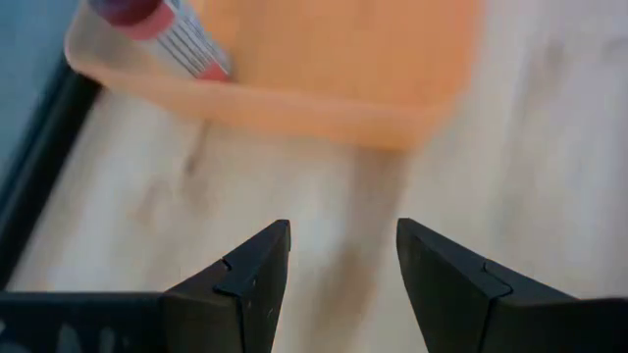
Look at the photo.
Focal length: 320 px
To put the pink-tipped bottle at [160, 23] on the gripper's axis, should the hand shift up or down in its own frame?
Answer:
Move the gripper up.
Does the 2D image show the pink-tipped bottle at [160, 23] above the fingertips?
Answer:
Yes.
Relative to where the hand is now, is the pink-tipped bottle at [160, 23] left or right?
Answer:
Left for the pink-tipped bottle at [160, 23].
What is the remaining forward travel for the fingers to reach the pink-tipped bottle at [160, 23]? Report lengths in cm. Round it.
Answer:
Roughly 6 cm.
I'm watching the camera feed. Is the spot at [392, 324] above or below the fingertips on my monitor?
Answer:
The spot at [392, 324] appears below the fingertips in the photo.
